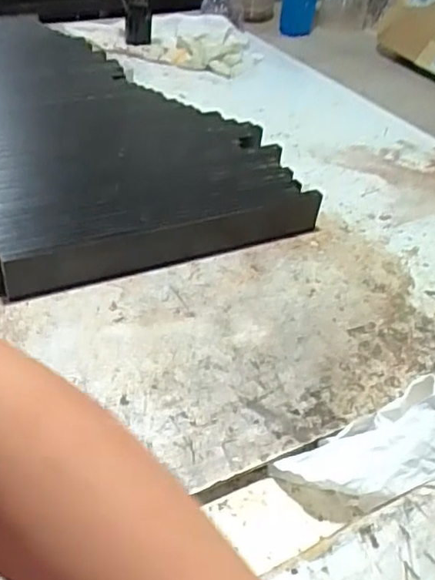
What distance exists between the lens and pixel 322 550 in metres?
0.374

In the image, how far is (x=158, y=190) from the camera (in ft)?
2.406

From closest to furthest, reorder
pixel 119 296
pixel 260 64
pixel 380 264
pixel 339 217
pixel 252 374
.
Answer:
pixel 252 374, pixel 119 296, pixel 380 264, pixel 339 217, pixel 260 64

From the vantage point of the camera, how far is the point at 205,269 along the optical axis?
69.7 centimetres

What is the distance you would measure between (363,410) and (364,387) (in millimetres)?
29

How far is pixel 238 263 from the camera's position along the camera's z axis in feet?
2.347

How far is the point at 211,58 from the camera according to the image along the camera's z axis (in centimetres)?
118.9

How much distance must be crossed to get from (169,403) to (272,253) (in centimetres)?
27.9

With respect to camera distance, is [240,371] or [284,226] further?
[284,226]

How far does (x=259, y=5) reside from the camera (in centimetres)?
145.7

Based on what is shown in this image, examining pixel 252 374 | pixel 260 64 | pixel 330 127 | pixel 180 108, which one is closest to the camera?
pixel 252 374

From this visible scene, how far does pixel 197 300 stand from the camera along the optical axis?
0.647 m

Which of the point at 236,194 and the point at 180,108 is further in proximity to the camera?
the point at 180,108

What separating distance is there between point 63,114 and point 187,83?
0.357 m

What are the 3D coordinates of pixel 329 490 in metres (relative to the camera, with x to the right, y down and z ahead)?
(0.093, 0.166, 0.481)

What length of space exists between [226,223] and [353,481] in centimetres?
34.8

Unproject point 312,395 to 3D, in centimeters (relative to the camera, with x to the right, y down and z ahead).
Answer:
(8.8, 9.9, 54.9)

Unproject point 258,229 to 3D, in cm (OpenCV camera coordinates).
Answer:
(4.9, -7.1, 72.9)

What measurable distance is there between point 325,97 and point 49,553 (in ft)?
3.318

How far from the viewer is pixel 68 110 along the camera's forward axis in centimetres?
91.6

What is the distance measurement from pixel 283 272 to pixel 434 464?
1.004 ft

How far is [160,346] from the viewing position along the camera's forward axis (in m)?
0.581

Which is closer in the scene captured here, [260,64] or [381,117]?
[381,117]
